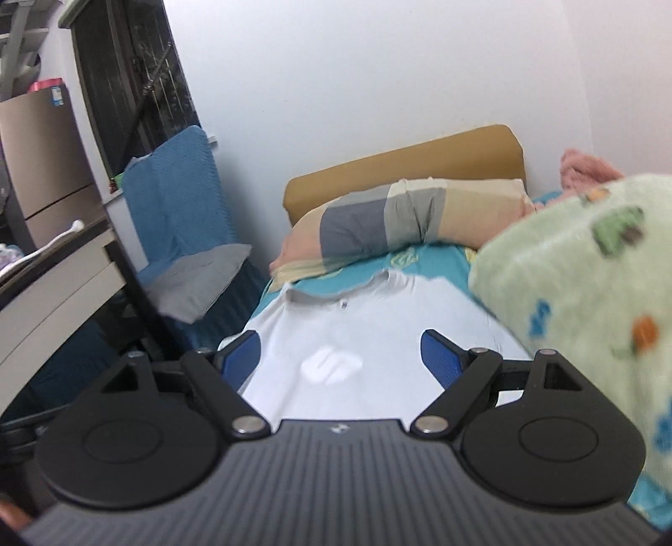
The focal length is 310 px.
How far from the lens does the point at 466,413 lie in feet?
0.200

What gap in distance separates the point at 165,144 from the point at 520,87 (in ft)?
4.446

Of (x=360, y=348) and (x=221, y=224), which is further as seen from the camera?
(x=221, y=224)

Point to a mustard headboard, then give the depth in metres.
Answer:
[403, 168], 0.957 metres

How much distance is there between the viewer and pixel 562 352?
0.293 meters

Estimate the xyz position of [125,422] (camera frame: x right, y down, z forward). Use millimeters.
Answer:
(-46, 35, 48)

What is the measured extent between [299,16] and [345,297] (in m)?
1.012

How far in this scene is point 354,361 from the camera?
459mm

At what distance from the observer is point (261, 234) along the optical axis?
1333mm

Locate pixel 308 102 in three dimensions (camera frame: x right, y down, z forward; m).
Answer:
(-0.119, -0.579, 1.039)

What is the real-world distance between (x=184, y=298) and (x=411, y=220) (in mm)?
685

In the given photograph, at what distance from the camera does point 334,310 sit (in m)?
0.608

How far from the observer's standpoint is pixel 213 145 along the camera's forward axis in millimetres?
1194

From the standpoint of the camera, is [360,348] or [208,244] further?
[208,244]

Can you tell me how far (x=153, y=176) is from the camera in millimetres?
1180

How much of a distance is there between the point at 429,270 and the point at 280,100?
860mm

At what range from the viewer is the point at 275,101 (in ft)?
3.477

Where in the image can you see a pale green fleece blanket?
[588, 303]

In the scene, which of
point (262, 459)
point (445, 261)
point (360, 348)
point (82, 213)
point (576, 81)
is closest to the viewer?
point (262, 459)
